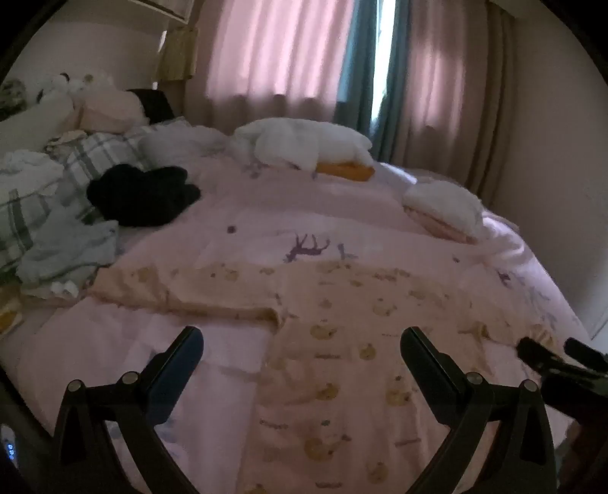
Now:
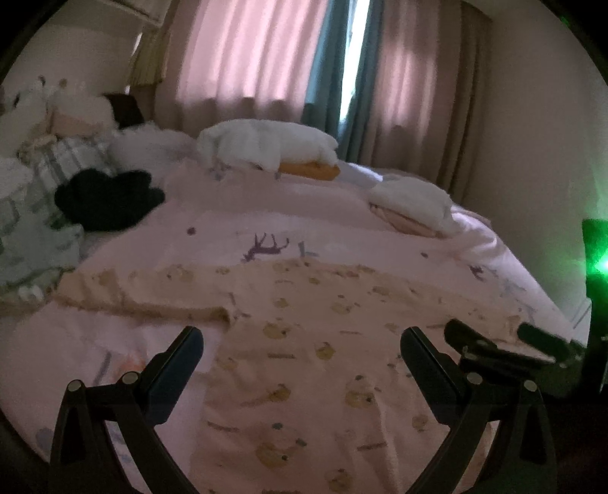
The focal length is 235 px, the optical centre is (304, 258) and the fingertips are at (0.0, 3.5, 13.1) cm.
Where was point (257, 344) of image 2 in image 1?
[305, 344]
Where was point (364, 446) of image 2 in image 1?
[400, 442]
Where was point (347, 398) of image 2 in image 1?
[388, 397]
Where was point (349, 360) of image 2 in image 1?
[389, 361]
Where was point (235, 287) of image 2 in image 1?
[280, 288]
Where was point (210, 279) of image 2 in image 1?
[255, 279]
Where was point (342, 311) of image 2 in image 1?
[382, 314]
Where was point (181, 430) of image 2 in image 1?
[230, 428]
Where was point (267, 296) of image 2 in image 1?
[312, 298]
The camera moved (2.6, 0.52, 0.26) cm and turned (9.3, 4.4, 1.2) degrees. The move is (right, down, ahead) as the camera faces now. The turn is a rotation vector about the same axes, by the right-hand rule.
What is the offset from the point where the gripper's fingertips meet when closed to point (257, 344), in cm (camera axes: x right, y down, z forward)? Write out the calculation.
Same point in image 1: (305, 344)
Lens distortion: too large to triangulate
Estimated depth ≈ 26.0 cm
Right of the camera ≈ -5.5 cm
Down from the camera ≈ 10.0 cm
From the fingertips = (right, down, depth) - fingertips = (-5.5, 10.0, 26.0) - (0.0, 3.5, 13.1) = (-5.5, 6.5, 12.9) cm
Would the fingertips close on that exact spot? no
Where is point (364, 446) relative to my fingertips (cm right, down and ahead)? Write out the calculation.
Same point in image 1: (400, 442)
Lens distortion: too large to triangulate
Estimated depth ≈ 16.3 cm
Right of the camera ≈ 5.7 cm
Down from the camera ≈ 17.7 cm
From the fingertips = (right, down, depth) - fingertips = (5.7, 17.7, 16.3) - (0.0, 3.5, 13.1) = (5.7, 14.2, 3.2) cm
Would the fingertips close on that exact spot? no
